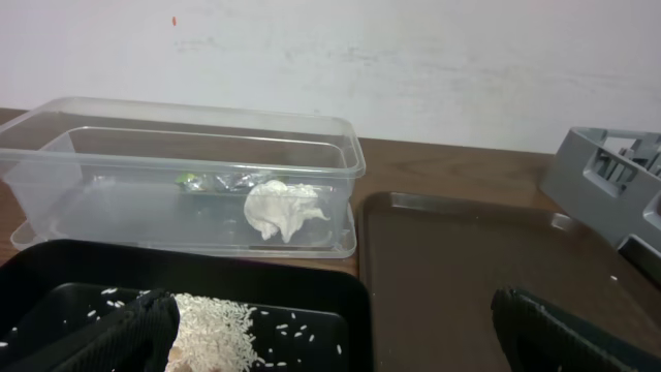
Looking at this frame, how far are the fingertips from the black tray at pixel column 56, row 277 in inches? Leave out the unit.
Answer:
11.6
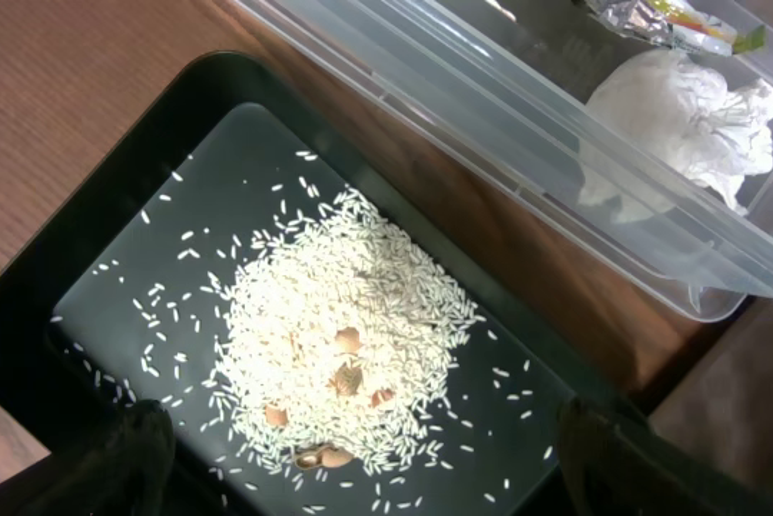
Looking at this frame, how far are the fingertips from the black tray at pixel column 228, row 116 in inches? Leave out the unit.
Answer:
7.5
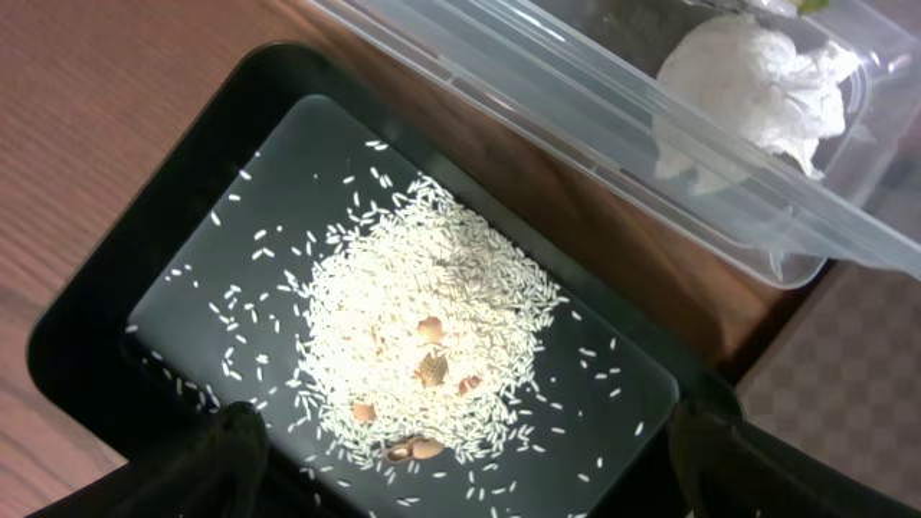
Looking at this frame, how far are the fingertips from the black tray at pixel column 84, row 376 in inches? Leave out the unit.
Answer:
8.4
